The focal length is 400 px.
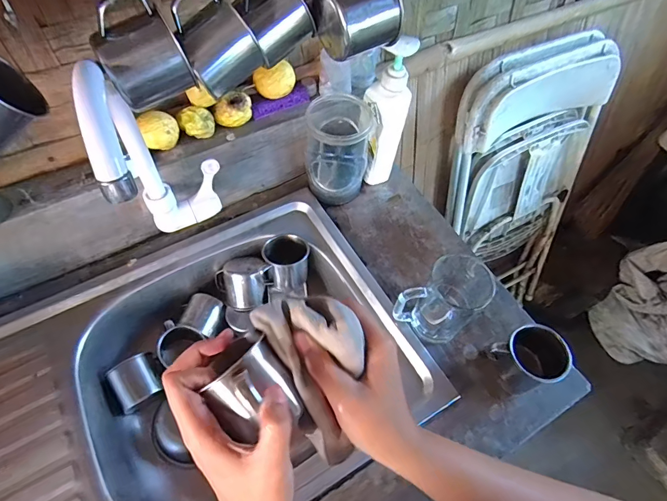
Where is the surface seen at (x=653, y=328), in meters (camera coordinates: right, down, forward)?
(1.096, 0.268, 1.369)

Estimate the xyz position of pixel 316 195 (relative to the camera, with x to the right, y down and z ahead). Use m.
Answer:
(-0.029, -0.092, 0.673)

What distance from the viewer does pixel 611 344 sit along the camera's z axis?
1.477 meters

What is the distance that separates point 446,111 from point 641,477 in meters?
1.300

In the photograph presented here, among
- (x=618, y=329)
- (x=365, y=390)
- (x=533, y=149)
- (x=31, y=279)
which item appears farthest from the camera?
(x=618, y=329)

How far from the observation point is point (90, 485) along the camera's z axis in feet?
1.484

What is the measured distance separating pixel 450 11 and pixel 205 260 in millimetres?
628

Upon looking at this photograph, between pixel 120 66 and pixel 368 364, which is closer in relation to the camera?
pixel 368 364

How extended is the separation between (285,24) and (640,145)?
165.6cm

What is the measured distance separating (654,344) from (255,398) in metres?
1.647

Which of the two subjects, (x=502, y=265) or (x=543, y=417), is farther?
(x=502, y=265)

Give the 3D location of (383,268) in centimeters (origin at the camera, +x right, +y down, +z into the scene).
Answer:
(7.7, 2.8, 61.5)

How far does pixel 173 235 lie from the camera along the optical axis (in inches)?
24.91

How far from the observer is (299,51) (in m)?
0.637

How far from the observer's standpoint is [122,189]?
289 mm

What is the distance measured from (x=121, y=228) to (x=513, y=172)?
2.825 feet

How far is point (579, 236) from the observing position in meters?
1.333

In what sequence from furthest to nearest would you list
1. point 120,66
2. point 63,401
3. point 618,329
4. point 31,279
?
point 618,329 > point 31,279 > point 63,401 > point 120,66

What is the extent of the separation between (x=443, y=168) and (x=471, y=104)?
176 millimetres

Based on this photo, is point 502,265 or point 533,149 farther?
point 502,265

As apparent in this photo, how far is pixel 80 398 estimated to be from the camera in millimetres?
507

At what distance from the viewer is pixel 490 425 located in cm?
50.1

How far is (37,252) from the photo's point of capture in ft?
1.798
